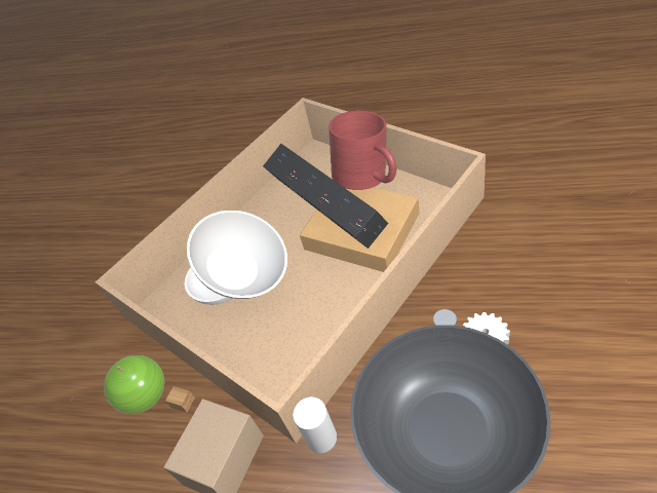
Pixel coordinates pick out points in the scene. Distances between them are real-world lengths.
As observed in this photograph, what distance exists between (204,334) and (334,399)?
0.19m

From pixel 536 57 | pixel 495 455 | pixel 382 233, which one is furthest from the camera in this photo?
pixel 536 57

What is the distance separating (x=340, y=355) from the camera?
57.5 centimetres

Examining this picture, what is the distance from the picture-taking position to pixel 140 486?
571 millimetres

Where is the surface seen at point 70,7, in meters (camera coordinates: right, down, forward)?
(-0.665, -0.614, 1.434)

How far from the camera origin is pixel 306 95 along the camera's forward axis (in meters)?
0.98

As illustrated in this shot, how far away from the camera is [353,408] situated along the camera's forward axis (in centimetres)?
53.1

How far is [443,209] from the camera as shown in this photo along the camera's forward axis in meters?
0.65

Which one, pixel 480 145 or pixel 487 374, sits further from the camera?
pixel 480 145

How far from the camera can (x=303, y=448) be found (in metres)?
0.57

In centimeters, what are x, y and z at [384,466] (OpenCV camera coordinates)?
(5.1, 20.2, 51.1)

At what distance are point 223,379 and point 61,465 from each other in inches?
8.17

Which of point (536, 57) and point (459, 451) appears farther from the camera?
point (536, 57)

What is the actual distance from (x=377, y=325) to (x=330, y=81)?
534 millimetres

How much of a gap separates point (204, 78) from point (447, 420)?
80.7cm

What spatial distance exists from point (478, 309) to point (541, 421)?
6.31 inches

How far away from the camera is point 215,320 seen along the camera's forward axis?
0.69m

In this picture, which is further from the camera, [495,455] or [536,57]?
[536,57]

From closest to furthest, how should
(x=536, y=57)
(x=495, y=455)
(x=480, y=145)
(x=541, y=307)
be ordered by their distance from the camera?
(x=495, y=455) < (x=541, y=307) < (x=480, y=145) < (x=536, y=57)

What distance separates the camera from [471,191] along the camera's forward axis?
69.9 centimetres

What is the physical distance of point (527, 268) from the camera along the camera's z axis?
2.159 ft

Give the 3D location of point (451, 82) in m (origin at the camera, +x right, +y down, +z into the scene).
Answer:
(0.204, -0.272, 0.925)

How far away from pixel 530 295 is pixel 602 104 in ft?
1.21
